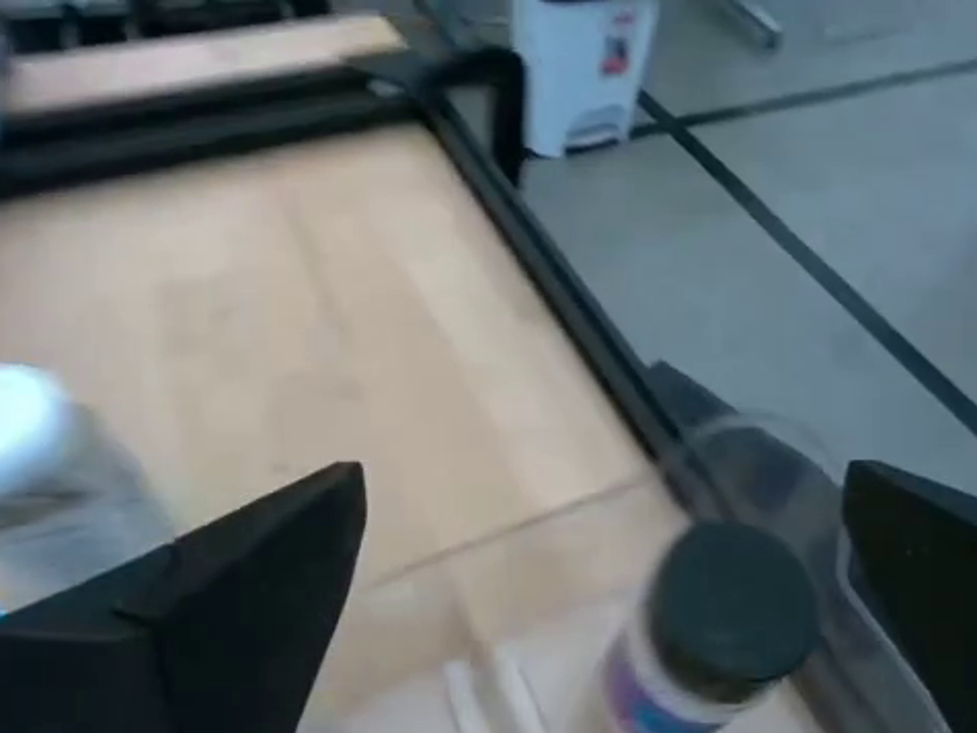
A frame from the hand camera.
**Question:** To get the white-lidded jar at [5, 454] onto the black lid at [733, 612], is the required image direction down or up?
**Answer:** down

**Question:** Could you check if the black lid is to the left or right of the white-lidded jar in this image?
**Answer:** right

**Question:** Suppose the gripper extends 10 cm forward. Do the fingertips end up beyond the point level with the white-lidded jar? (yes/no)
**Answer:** Yes.

